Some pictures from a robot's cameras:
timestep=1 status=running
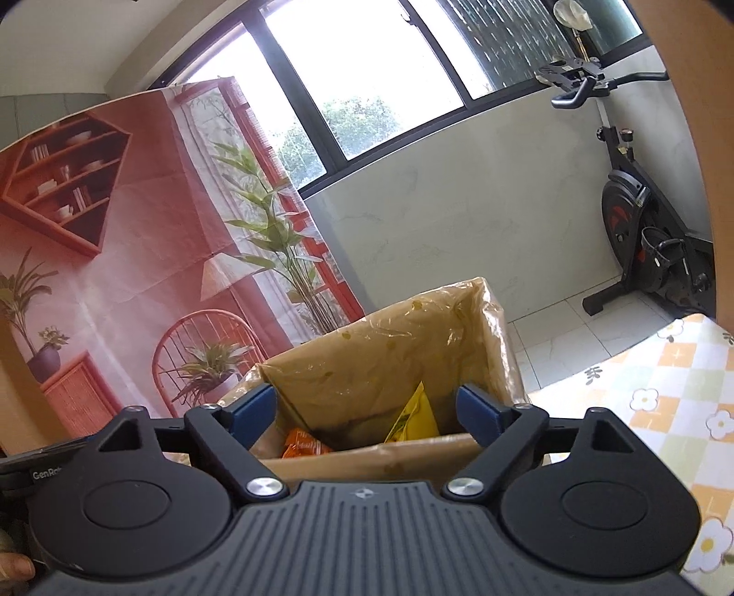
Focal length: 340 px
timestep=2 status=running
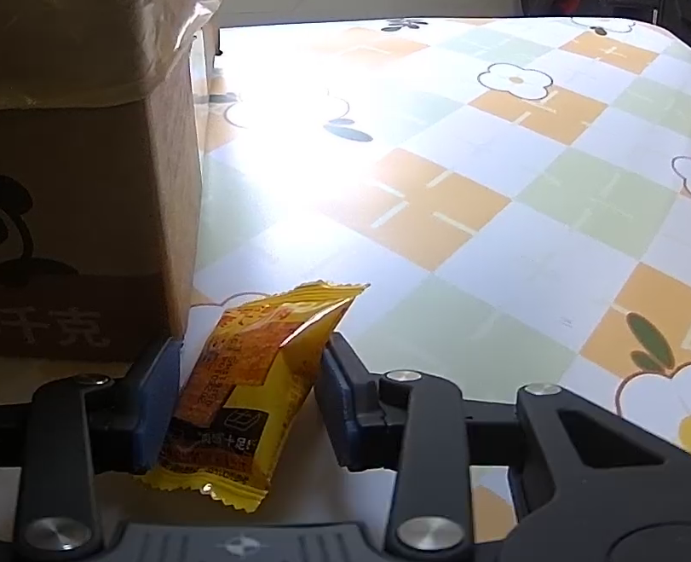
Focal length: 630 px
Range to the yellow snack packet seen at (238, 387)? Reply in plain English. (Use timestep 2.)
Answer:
It's roughly 12.2 centimetres from the lens.
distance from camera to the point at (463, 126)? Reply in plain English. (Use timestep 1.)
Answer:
128.1 centimetres from the camera.
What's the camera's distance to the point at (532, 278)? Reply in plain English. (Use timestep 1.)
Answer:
It's about 145.4 centimetres away.
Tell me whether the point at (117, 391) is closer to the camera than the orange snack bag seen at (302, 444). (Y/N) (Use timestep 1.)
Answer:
N
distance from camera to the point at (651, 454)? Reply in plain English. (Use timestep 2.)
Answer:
Around 7.6 centimetres.
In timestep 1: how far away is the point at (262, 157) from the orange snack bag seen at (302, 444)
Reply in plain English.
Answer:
123.4 centimetres or so.
